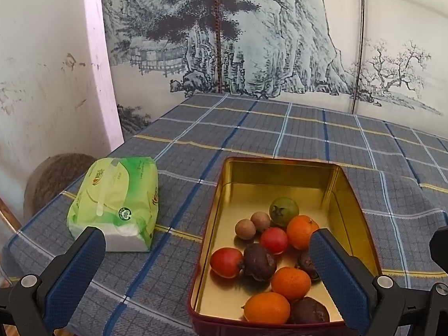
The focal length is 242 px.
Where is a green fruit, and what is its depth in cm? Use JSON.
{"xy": [283, 209], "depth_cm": 27.7}
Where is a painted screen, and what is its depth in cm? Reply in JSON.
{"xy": [284, 29], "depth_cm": 68.2}
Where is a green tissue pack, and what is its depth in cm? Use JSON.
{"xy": [115, 203], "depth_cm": 26.1}
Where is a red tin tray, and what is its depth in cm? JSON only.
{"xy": [278, 167], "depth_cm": 34.2}
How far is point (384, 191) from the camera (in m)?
0.326
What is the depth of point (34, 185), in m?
0.705
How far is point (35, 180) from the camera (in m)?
0.721
